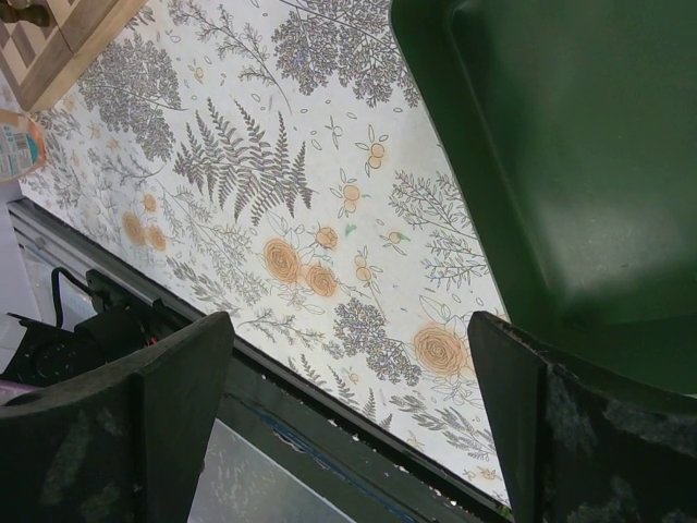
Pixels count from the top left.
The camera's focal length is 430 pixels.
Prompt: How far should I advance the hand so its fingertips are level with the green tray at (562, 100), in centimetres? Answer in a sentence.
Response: Projected onto the approach axis, the distance from the fingertips to the green tray at (562, 100) comes to 11.3 cm.

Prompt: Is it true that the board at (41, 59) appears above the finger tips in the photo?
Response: Yes.

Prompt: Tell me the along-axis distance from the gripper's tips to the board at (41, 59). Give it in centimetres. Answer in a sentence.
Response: The remaining forward travel before the fingers are even with the board at (41, 59) is 31.7 cm.

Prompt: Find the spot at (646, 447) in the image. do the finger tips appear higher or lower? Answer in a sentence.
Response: The finger tips are higher in the image.

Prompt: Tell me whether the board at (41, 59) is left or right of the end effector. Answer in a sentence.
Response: With the gripper as reference, the board at (41, 59) sits to the left.

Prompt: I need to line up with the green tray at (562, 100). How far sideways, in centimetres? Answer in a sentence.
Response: Centering the tool tip on the green tray at (562, 100) calls for a sideways translation of 10.4 cm right.

